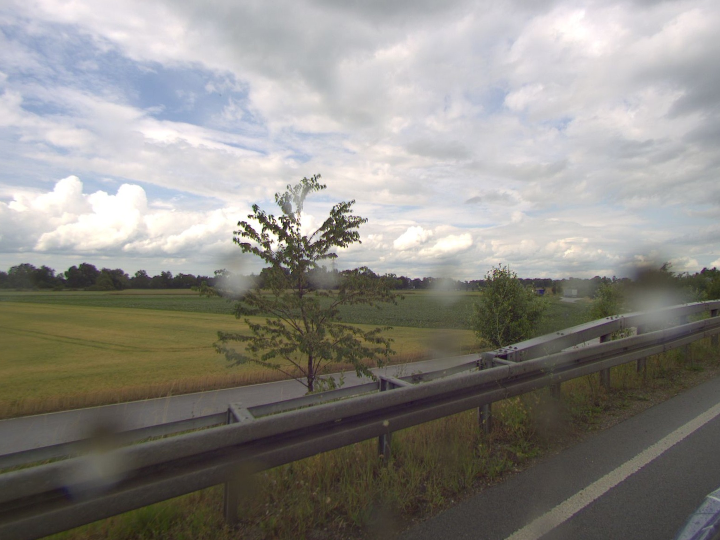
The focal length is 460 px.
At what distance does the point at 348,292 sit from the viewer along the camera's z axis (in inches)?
521

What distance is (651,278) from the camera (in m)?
34.2

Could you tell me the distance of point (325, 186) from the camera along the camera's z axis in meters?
12.2

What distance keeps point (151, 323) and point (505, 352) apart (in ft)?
150

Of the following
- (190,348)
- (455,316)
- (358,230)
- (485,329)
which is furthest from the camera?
(455,316)

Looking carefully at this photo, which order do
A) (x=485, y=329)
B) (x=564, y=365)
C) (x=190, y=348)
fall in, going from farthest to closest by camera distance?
(x=190, y=348) > (x=564, y=365) > (x=485, y=329)

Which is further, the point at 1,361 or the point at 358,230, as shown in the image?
the point at 1,361

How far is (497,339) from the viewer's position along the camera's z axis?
20.7 metres

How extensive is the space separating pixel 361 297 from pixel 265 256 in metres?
3.15

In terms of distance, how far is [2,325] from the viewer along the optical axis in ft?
168

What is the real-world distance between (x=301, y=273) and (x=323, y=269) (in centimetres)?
68

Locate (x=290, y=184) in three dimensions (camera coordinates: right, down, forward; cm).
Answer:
(-183, -217, 1211)

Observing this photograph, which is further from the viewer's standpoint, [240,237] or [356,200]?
[356,200]

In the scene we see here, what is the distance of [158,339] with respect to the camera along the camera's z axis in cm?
3931

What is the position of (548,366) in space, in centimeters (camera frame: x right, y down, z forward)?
(1218, 596, 3043)

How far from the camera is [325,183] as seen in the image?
12.2m

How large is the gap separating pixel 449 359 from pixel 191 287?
941 inches

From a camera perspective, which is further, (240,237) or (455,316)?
(455,316)

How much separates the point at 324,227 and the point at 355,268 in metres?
2.03

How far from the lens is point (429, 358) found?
33.7 metres

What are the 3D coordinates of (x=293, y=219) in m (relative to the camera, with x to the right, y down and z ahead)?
(-1.83, -1.35, 12.69)

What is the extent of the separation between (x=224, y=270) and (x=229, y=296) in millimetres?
1914

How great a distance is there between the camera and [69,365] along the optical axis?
26.1 metres
